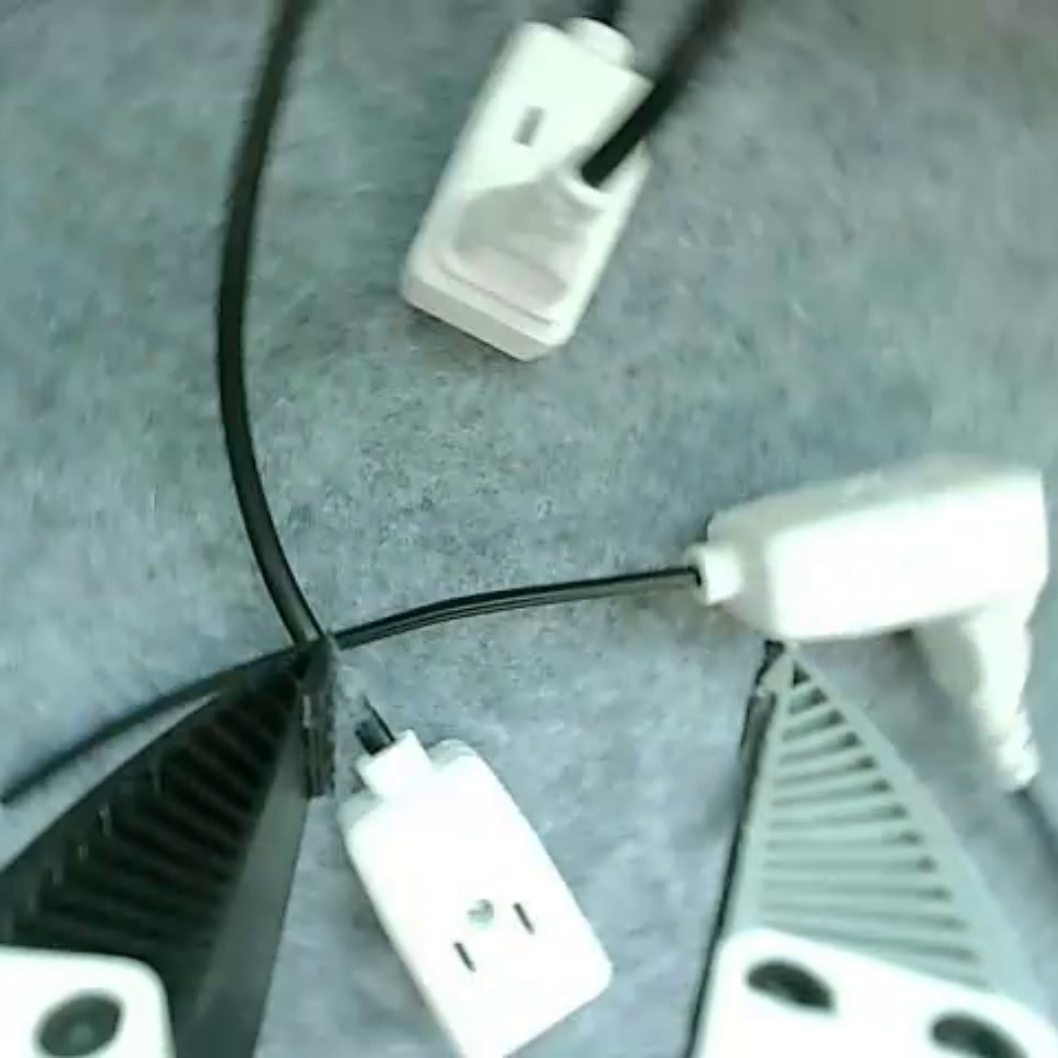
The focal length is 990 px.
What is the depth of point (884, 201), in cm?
18.8
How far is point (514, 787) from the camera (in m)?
0.19
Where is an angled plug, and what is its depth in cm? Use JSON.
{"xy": [873, 552], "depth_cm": 16.4}
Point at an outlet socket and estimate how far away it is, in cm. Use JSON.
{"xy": [477, 937], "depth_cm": 16.3}
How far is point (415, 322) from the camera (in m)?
0.18
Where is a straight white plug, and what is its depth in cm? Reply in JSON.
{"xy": [532, 164], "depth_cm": 15.8}
